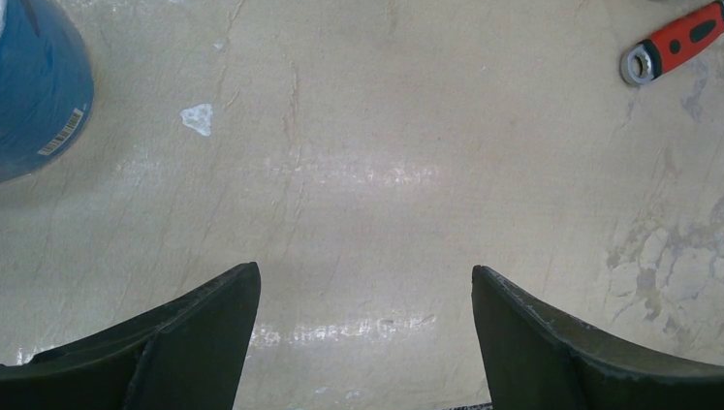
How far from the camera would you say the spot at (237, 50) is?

23.7 cm.

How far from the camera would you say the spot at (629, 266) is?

34.3 cm.

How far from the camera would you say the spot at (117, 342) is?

8.2 cm.

